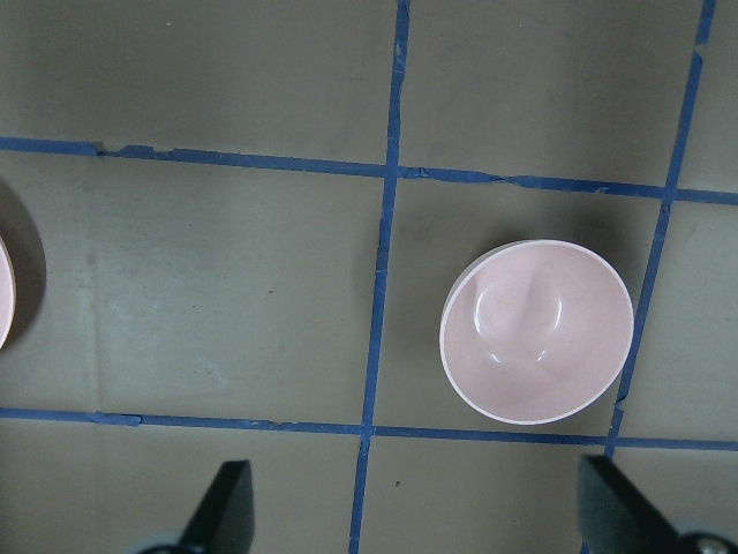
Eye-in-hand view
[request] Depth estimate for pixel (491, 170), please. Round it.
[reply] 17 inches.
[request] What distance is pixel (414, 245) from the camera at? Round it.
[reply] 18 inches.
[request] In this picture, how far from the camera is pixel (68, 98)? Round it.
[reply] 16 inches.
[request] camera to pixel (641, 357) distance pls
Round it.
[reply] 19 inches.
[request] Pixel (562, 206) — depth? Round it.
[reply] 18 inches.
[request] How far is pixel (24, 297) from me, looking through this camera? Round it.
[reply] 18 inches.
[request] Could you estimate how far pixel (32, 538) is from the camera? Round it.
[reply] 20 inches.
